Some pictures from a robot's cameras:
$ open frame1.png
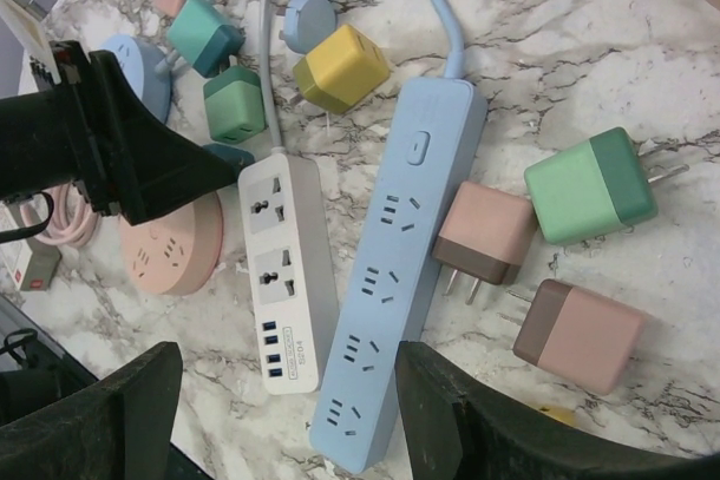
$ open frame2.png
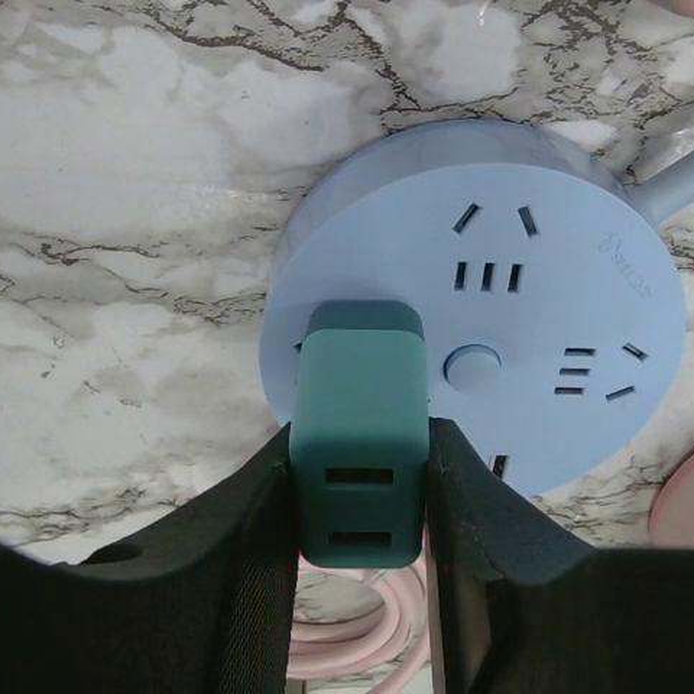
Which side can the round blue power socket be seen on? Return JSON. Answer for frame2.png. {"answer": "right"}
